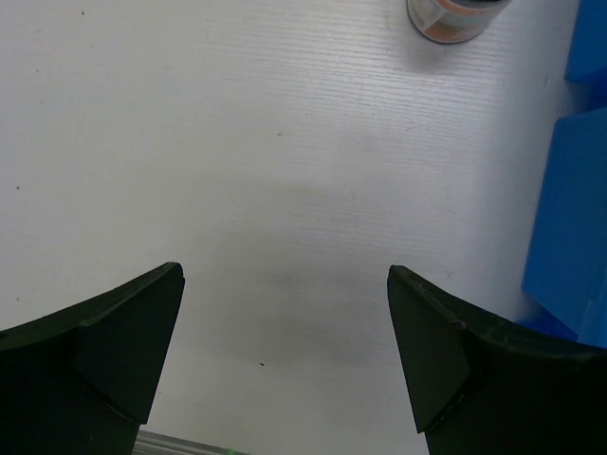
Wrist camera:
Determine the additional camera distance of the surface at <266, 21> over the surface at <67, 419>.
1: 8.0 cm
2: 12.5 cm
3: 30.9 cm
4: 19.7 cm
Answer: 4: 19.7 cm
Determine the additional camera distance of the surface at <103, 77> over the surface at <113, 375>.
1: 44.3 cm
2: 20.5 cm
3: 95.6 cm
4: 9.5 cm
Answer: 2: 20.5 cm
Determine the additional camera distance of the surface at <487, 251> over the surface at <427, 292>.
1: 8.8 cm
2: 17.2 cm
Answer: 2: 17.2 cm
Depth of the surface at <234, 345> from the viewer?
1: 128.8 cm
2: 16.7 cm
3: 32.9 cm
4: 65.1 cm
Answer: 3: 32.9 cm
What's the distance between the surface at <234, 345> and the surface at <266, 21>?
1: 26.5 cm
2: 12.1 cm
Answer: 1: 26.5 cm
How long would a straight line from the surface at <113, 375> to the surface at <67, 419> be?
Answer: 1.9 cm
